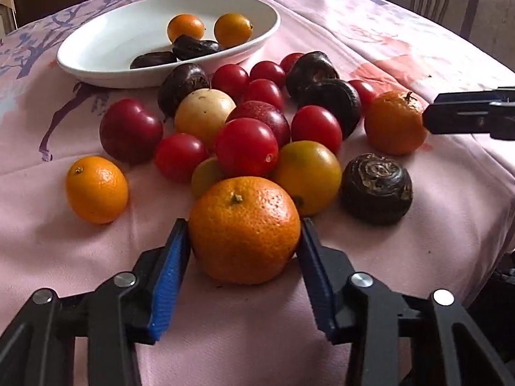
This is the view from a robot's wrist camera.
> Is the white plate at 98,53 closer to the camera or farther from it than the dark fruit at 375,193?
farther
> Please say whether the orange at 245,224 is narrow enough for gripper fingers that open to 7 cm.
yes
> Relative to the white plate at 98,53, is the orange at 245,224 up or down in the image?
down
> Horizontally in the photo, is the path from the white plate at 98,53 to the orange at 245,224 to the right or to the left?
right
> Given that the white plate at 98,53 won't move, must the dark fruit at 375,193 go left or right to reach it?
left
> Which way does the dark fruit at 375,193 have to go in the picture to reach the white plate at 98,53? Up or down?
up
